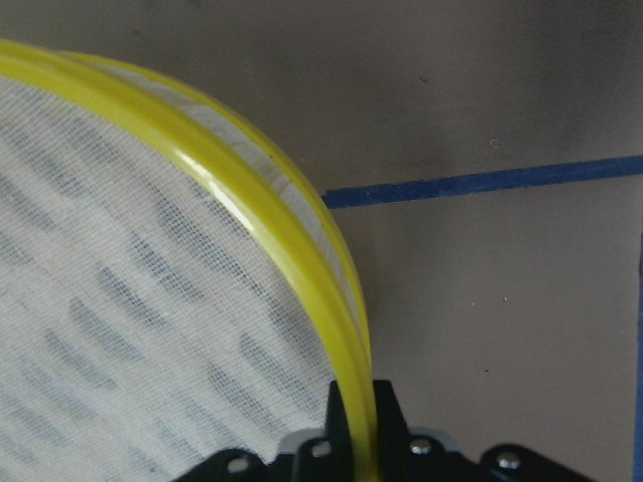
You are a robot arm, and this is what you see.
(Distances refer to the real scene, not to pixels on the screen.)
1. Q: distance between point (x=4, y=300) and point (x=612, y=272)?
approx. 29.0 centimeters
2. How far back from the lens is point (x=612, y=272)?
approx. 25.9 centimeters
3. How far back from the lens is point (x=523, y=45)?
approx. 23.3 centimeters
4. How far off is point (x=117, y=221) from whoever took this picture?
approx. 15.0 centimeters
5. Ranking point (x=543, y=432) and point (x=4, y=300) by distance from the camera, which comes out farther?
point (x=543, y=432)
